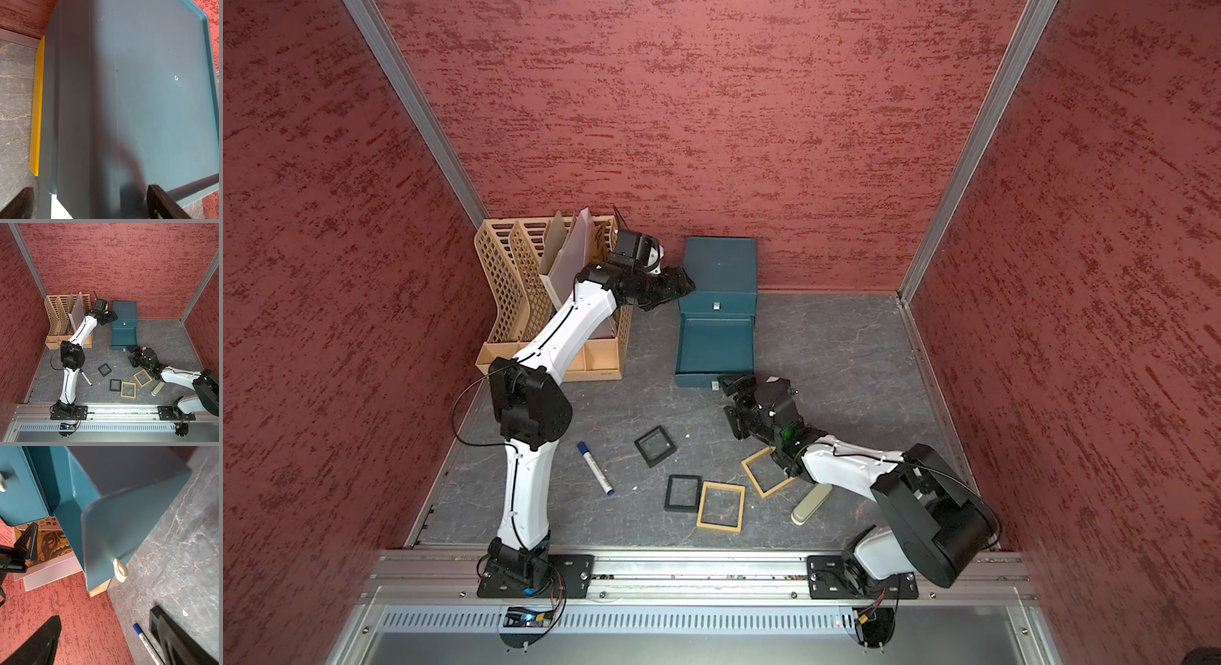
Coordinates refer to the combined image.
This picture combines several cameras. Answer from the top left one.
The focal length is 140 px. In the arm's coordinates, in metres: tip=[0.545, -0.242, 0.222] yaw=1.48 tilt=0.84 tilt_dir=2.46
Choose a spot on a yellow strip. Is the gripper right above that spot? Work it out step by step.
Yellow strip: at (36, 108)
Where the gripper would land: (90, 192)
Offset right in the image ≈ -0.007 m
Offset up in the image ≈ 0.081 m
Image right, in the arm's axes = (cos(yaw), sin(yaw)) = (cos(1.48), sin(1.48)) = (0.091, 0.996)
Image up, in the arm's axes = (-sin(yaw), cos(yaw)) = (-0.996, 0.091)
Move = offset right × image right + offset up × image up = -0.007 × (0.091, 0.996) + 0.081 × (-0.996, 0.091) = (-0.081, 0.000) m
Target = tip + move = (0.545, -0.242) + (-0.081, 0.000) = (0.464, -0.242) m
Length of the move = √((-0.081)² + 0.000²) = 0.081 m
Lined up (within 0.02 m)? 0.081 ≥ 0.02, so no
